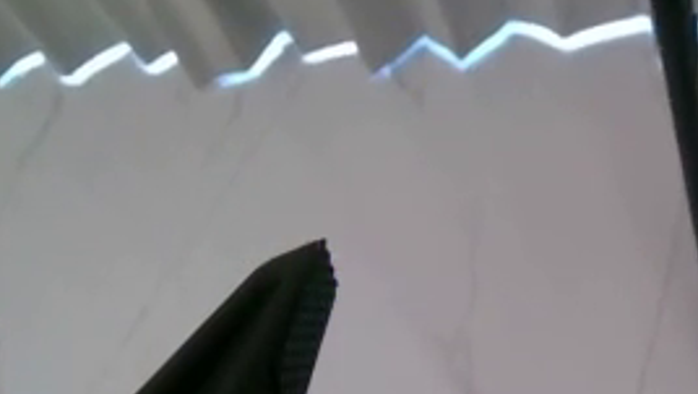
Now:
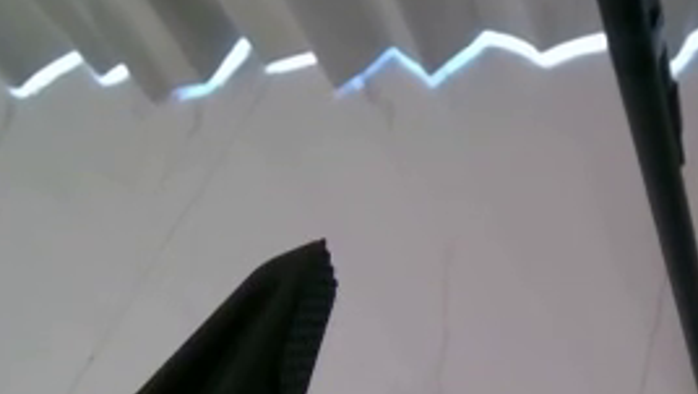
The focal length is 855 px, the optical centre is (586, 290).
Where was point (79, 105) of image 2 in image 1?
[125, 93]
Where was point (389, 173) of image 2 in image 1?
[419, 148]
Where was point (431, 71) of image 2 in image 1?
[460, 57]
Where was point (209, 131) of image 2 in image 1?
[249, 116]
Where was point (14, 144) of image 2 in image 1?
[65, 127]
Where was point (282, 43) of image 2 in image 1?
[322, 33]
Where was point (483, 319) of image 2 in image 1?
[508, 273]
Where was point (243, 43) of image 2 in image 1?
[284, 34]
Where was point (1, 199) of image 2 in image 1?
[54, 175]
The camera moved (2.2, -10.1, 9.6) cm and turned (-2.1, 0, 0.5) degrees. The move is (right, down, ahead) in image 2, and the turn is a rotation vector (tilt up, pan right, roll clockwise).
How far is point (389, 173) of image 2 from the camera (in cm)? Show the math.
Match in image 1: (419, 148)
Lens distortion: small
Corrected for the turn = (419, 148) rotated by (2.1, 0, -0.5) degrees = (416, 117)
Parallax in y = 117 − 173 = -56 px
Pixels from centre = 117 − 290 = -173 px
Depth = (focal length × move down − pixels from centre × move ahead) ÷ parallax = (855 × (-10.1) − (-173) × 9.6) ÷ (-56) = (-8635.5 − (-1660.8)) ÷ (-56) = -6974.7 ÷ (-56) = 124.5 cm
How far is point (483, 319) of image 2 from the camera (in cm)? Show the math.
Match in image 1: (508, 273)
Lens distortion: small
Corrected for the turn = (508, 273) rotated by (2.1, 0, -0.5) degrees = (508, 242)
Parallax in y = 242 − 319 = -77 px
Pixels from centre = 242 − 290 = -48 px
Depth = (focal length × move down − pixels from centre × move ahead) ÷ parallax = (855 × (-10.1) − (-48) × 9.6) ÷ (-77) = (-8635.5 − (-460.8)) ÷ (-77) = -8174.7 ÷ (-77) = 106.2 cm
